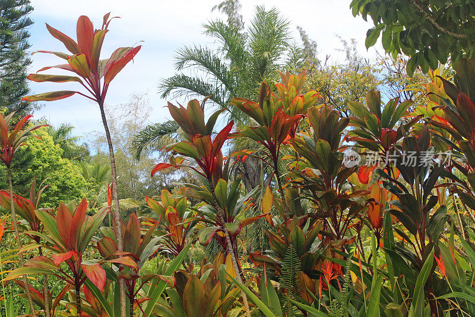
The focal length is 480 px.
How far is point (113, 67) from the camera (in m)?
2.988
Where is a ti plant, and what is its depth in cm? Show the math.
Pixel: (89, 82)
Opposite edges: (78, 20), (123, 315)
Apparent size = √((123 - 78)² + (315 - 20)²) = 298 px
Actual size ≈ 188.6 cm
Distance from the camera = focal length × actual size / apparent size = 480 × 188.6 / 298 = 303.8 cm
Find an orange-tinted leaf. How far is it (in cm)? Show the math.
Pixel: (52, 78)
Opposite edges: (27, 77), (82, 81)
Apparent size = √((82 - 27)² + (81 - 77)²) = 55 px
Actual size ≈ 35.5 cm
Distance from the camera = focal length × actual size / apparent size = 480 × 35.5 / 55 = 309.8 cm
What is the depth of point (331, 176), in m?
4.256
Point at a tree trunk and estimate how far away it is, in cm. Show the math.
Pixel: (115, 204)
Opposite edges: (103, 101), (124, 315)
Apparent size = √((124 - 103)² + (315 - 101)²) = 215 px
Actual size ≈ 129.0 cm
Distance from the camera = focal length × actual size / apparent size = 480 × 129.0 / 215 = 288.0 cm
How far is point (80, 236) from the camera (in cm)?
303.2
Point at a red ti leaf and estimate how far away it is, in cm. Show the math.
Pixel: (49, 96)
Opposite edges: (21, 99), (76, 91)
Apparent size = √((76 - 21)² + (99 - 91)²) = 56 px
Actual size ≈ 35.8 cm
Distance from the camera = focal length × actual size / apparent size = 480 × 35.8 / 56 = 306.9 cm
